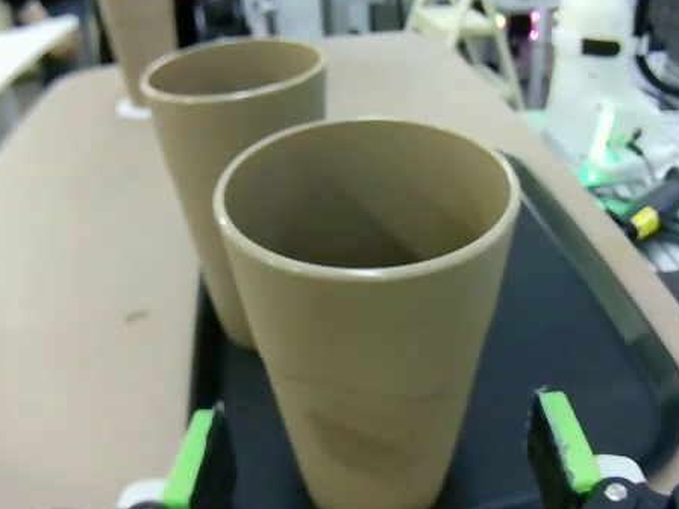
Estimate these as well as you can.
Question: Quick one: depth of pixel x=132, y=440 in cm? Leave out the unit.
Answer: 26.9

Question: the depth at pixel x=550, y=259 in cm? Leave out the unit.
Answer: 36.6

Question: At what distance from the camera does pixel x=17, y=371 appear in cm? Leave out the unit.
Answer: 30.7

